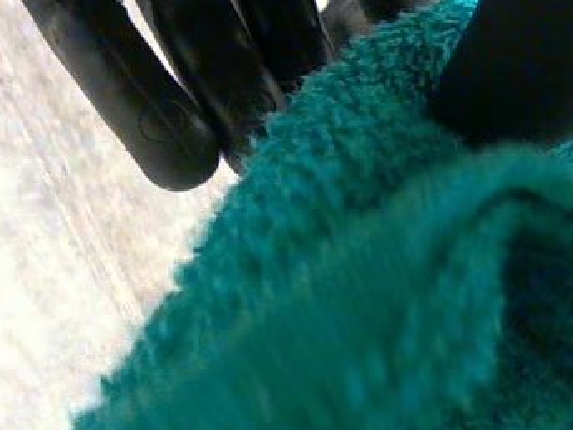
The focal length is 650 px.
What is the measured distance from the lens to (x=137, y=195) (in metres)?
0.720

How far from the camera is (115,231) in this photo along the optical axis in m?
0.711

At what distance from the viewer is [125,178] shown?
713mm

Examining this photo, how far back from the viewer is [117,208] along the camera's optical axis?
711 mm

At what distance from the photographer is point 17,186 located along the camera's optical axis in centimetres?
66.1

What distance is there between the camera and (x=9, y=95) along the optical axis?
0.653 m

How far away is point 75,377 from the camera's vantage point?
0.698 m

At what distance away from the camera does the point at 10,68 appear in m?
0.652

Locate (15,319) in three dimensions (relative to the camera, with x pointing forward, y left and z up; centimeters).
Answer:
(66.7, 26.6, -10.3)

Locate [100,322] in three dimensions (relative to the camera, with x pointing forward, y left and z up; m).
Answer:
(0.708, 0.195, -0.113)

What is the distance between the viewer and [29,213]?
668 mm
